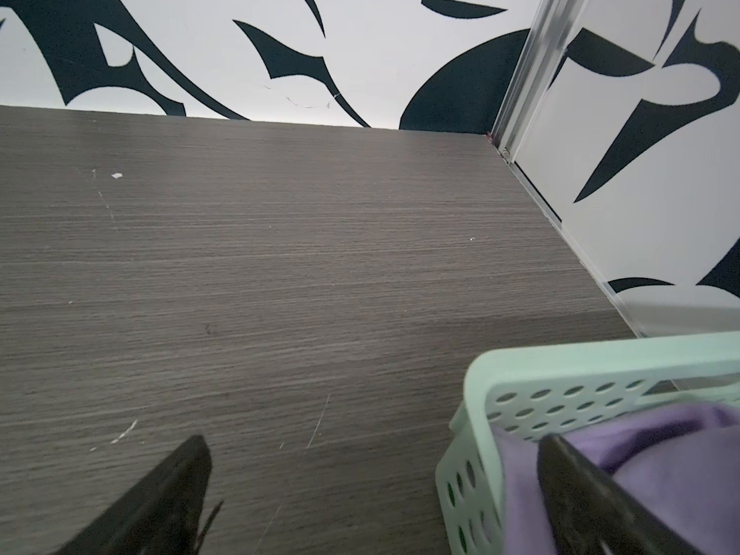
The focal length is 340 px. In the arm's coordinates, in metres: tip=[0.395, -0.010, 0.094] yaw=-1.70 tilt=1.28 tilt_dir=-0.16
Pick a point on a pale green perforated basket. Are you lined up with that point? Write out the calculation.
Pale green perforated basket: at (538, 391)
Spot straight below the gripper: (352, 520)
Gap right in the picture ≈ 0.068 m
Gap up in the picture ≈ 0.028 m
Picture right, in the arm's axes = (cos(yaw), sin(yaw)) = (cos(-1.70), sin(-1.70)) = (-0.129, -0.992)
Picture up, in the arm's axes = (-sin(yaw), cos(yaw)) = (0.992, -0.129)
Move = gap right · picture right + gap up · picture up = 0.068 · (-0.129, -0.992) + 0.028 · (0.992, -0.129) = (0.019, -0.071) m
Goal = tip + move = (0.395, -0.010) + (0.019, -0.071) = (0.414, -0.081) m
Distance to move = √(0.019² + (-0.071)²) = 0.073 m
Lined up (within 0.02 m)? 0.073 ≥ 0.02, so no
